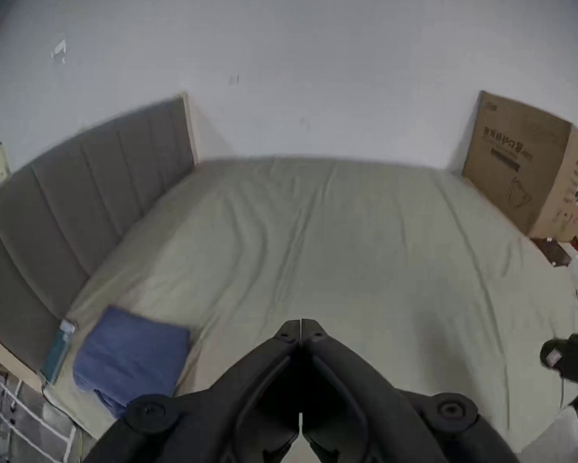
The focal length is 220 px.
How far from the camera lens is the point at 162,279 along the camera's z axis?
0.452 meters

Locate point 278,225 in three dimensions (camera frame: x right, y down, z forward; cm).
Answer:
(-2.8, -1.7, 60.1)

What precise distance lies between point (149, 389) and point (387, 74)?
128.9 cm

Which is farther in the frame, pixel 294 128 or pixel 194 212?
pixel 294 128

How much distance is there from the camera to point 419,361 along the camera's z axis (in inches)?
11.23

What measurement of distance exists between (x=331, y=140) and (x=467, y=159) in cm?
80.6

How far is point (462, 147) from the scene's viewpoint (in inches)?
35.58

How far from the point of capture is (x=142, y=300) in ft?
1.322

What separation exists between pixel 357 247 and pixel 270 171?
1.805 ft

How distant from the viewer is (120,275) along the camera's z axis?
45.8 cm

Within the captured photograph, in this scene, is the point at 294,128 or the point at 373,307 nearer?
the point at 373,307

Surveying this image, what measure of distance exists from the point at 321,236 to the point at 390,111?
2.533ft

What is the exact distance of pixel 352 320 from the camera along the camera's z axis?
0.367 m

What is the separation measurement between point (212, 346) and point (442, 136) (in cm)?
129.4

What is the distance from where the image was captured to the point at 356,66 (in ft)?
2.520

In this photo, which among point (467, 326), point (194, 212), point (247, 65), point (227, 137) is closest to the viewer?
point (467, 326)

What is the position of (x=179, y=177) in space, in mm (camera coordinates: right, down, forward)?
(-499, -243, 908)

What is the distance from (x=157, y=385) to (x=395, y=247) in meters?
0.589

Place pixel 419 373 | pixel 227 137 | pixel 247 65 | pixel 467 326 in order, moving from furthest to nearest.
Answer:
1. pixel 227 137
2. pixel 247 65
3. pixel 467 326
4. pixel 419 373

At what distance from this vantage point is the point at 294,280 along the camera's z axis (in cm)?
44.8

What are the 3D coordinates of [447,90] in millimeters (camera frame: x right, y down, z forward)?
(771, -700, 743)

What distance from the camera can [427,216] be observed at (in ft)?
2.038

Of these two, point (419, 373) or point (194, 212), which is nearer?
point (419, 373)
